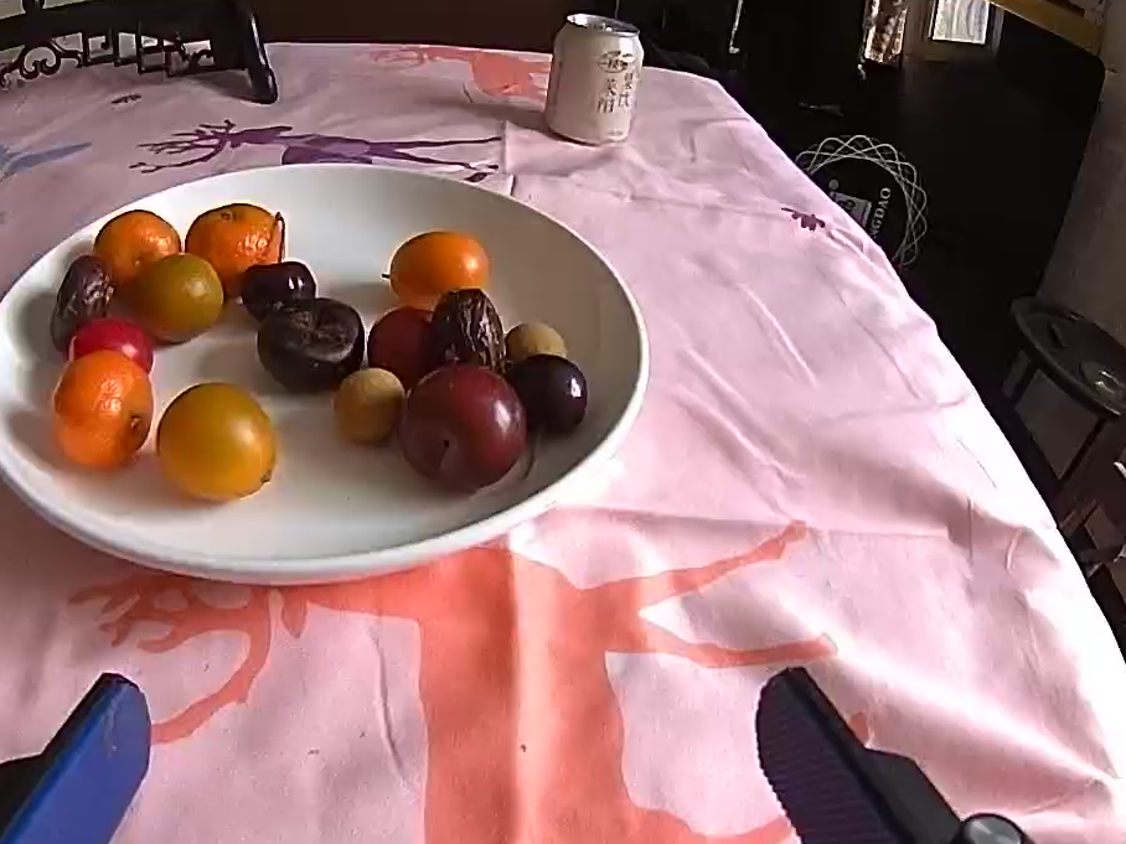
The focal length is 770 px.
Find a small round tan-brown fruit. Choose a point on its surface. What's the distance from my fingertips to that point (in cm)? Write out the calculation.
Where the fingertips would meet: at (464, 676), depth ≈ 12.9 cm
Small round tan-brown fruit: at (368, 403), depth ≈ 25.4 cm
Ahead = object depth - fingertip depth = 25.4 - 12.9 = 12.5 cm
Right of the fingertips ≈ -3.1 cm
Down from the fingertips ≈ -5.7 cm
Total distance = sqrt(ahead^2 + right^2 + down^2) = sqrt(12.5^2 + (-3.1)^2 + (-5.7)^2) = 14.1 cm
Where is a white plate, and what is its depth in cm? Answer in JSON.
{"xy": [341, 509], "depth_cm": 24.3}
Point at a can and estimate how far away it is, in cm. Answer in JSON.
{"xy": [595, 56], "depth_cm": 47.0}
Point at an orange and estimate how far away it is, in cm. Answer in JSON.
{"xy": [107, 392], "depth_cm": 23.1}
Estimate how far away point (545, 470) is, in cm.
24.5
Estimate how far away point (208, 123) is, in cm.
49.6
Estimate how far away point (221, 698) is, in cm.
19.9
